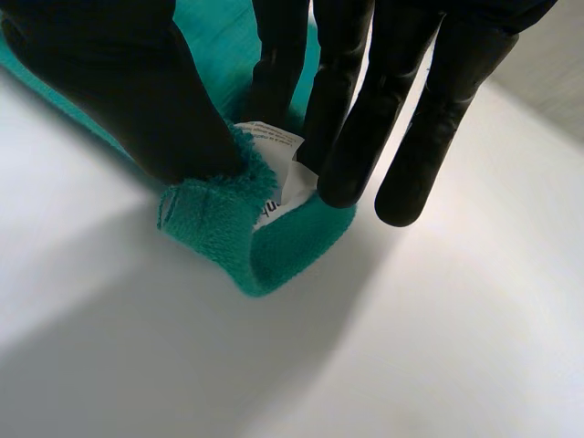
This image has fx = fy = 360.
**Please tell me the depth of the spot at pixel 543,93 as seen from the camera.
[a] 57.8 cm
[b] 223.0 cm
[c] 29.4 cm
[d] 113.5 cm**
a

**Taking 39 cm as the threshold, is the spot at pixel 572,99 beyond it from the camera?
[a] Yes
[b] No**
a

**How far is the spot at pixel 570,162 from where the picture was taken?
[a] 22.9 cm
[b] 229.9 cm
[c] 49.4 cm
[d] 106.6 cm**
c

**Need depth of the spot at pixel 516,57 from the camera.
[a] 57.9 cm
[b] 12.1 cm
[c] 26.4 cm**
a

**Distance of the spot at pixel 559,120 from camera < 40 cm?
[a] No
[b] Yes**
a

